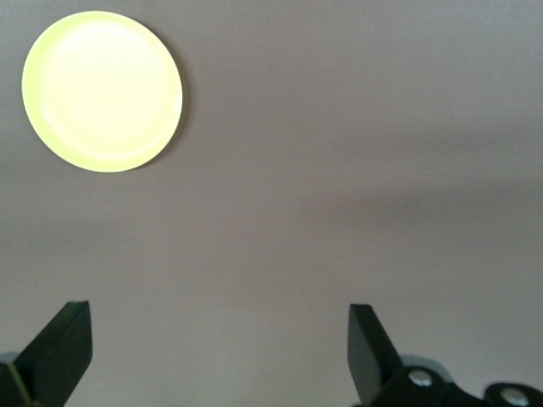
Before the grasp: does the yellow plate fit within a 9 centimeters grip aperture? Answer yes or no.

No.

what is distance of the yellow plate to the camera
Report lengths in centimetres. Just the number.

51.5

